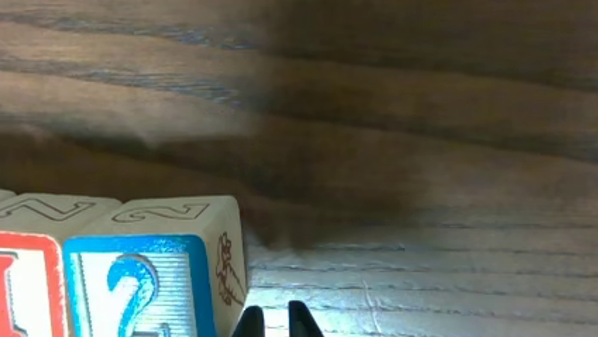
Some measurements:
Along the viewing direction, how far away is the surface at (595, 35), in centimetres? 10.1
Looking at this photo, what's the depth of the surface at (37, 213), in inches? 3.9
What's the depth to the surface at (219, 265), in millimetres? 91
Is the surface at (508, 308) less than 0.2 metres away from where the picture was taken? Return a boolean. True
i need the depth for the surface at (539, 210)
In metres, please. 0.108
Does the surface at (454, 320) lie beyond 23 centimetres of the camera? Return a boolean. False
